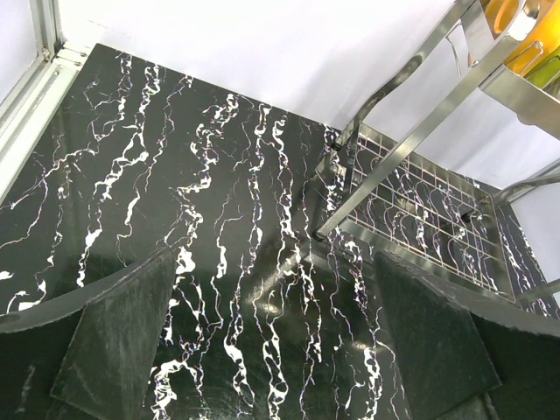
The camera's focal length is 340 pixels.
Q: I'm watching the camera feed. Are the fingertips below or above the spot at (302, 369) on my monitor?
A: above
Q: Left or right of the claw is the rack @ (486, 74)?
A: right
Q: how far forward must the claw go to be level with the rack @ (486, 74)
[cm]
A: 25.4
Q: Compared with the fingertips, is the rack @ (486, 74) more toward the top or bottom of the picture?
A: top
